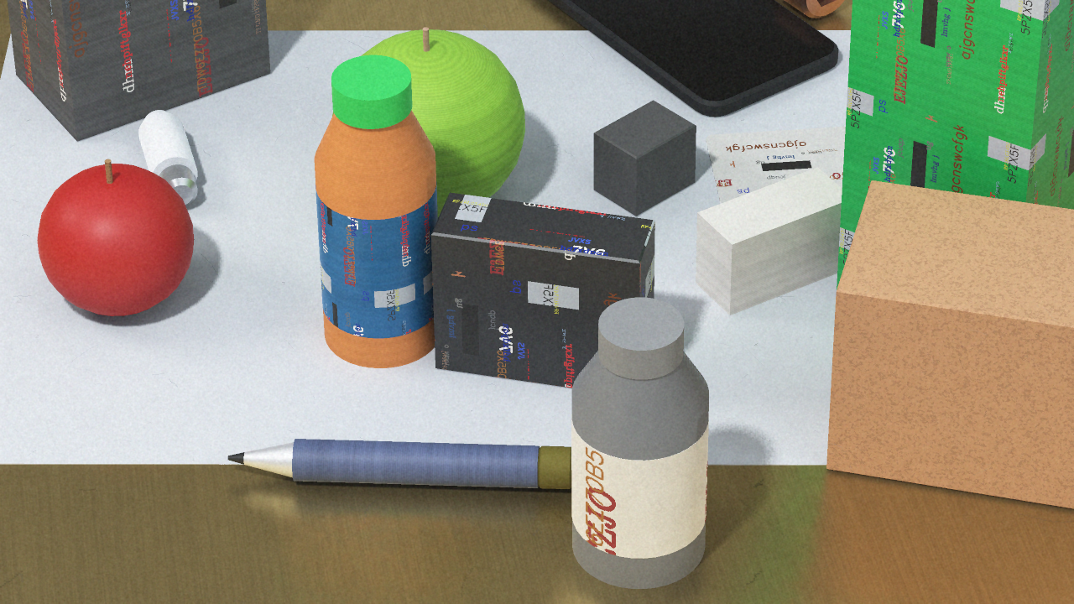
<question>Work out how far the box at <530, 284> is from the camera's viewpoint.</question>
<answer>1.34 m or so.</answer>
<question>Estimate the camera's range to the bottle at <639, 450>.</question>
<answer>I'd say 1.24 m.</answer>
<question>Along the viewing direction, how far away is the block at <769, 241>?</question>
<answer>Looks like 1.39 m.</answer>
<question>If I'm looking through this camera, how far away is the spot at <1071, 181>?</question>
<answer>Close to 1.37 m.</answer>
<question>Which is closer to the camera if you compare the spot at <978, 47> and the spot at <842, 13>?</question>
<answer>The spot at <978, 47> sits closer.</answer>
